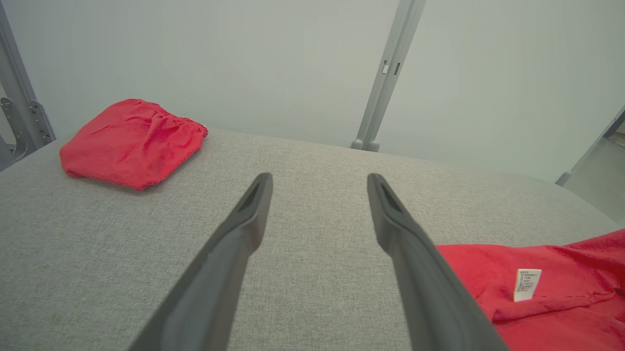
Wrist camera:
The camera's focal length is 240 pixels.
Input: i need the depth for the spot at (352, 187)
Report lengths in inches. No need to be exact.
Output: 14
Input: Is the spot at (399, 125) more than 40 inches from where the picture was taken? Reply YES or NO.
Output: NO
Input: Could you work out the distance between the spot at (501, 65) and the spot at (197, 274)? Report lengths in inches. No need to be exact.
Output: 36
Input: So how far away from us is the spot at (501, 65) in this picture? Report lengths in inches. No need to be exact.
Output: 27
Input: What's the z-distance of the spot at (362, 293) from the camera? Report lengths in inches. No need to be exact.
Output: 9
